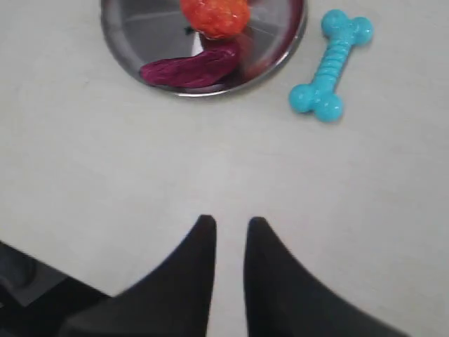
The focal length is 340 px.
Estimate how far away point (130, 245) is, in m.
0.384
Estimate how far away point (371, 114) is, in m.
0.392
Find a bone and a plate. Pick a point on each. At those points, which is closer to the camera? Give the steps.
Bone: pixel (316, 97), depth ≈ 37.8 cm
Plate: pixel (145, 31), depth ≈ 44.9 cm
Comparison: 37.8 < 44.9
Answer: bone
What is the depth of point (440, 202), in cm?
35.9
